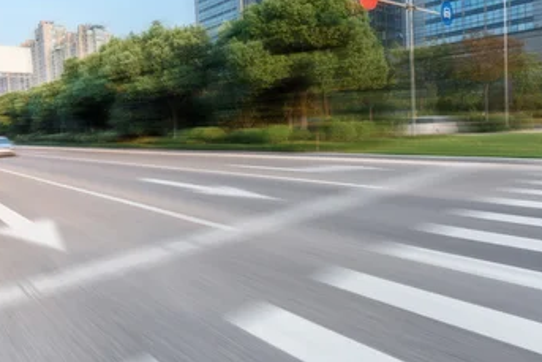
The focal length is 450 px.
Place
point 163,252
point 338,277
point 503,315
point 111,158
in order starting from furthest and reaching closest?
point 111,158 → point 163,252 → point 338,277 → point 503,315

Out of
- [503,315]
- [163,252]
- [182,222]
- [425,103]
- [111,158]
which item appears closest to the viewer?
[503,315]

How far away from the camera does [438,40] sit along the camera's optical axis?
157 ft

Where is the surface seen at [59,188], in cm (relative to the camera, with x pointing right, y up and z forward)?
(-533, -16, 1191)

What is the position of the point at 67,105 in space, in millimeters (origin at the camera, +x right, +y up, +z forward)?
(-20476, 7797, 46781)

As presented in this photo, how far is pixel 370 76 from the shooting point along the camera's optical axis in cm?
2569

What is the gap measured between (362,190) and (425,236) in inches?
150

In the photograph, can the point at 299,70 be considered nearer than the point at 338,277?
No

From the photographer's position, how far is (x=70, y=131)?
53.9m

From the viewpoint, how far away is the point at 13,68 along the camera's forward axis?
128 ft

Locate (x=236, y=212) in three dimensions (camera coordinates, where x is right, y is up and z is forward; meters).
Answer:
(-0.56, -0.51, 7.68)

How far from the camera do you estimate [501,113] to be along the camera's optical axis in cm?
3177

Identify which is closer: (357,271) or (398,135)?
(357,271)

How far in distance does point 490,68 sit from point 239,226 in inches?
1253

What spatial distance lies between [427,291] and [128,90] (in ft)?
113

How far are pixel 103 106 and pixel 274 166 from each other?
114 ft

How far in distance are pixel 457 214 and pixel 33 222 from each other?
6.79 m

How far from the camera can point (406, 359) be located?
283 centimetres

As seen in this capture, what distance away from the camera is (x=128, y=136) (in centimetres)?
4127

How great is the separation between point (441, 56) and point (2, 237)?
3757 cm

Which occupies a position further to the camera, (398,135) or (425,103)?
(425,103)

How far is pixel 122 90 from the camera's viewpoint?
121ft

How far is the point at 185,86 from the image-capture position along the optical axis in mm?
32328
